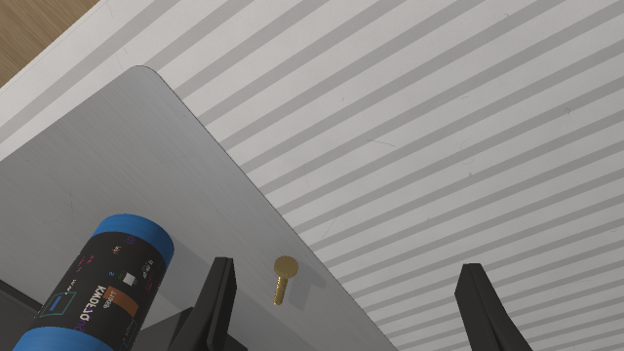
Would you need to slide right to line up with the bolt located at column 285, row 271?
nope
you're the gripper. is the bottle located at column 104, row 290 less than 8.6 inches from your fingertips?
yep
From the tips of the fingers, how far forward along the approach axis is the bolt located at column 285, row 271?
2.8 inches
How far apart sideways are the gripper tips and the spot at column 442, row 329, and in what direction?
3.0 inches to the right
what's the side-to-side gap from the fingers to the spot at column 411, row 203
1.6 inches to the right
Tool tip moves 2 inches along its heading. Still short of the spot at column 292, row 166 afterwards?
yep
